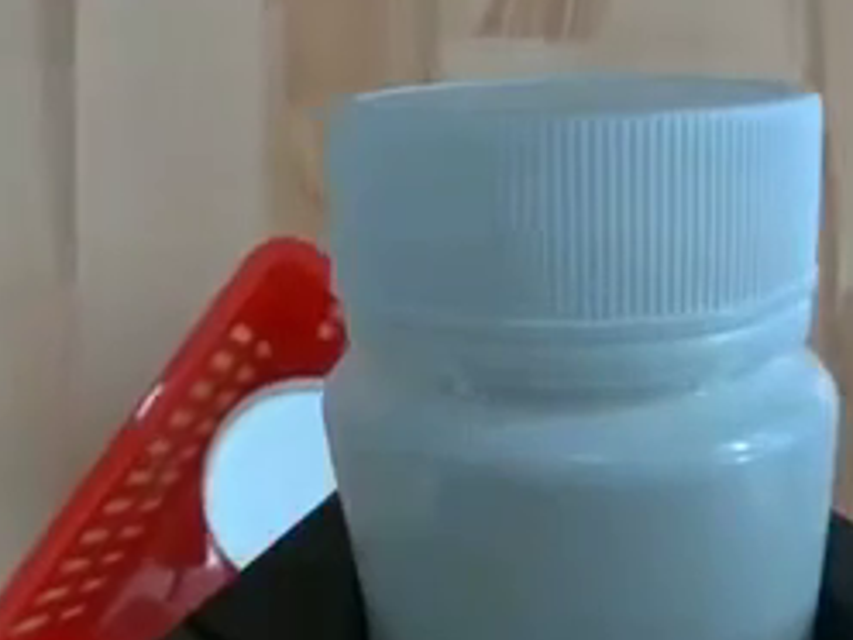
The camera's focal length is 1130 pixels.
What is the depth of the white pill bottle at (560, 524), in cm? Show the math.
Physical size: about 3.3 cm
Opposite edges: (349, 524), (827, 524)
Size in pixels = 827 - 349 = 478 px
Depth = focal length * physical size / size in pixels = 1130 * 3.3 / 478 = 7.8 cm
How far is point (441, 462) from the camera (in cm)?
7.3
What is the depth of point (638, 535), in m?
0.071
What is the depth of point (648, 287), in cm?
6.9
